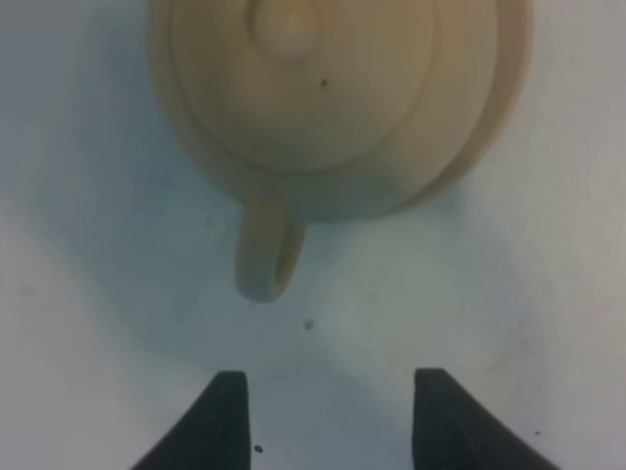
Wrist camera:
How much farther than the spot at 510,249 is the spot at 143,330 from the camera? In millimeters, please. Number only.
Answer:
41
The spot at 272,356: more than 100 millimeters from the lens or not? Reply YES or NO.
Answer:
YES.
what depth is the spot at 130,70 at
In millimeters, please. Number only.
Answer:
217
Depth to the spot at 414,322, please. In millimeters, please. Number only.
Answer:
211
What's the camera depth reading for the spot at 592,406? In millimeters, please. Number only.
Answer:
201
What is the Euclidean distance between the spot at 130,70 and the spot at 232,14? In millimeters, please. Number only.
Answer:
53
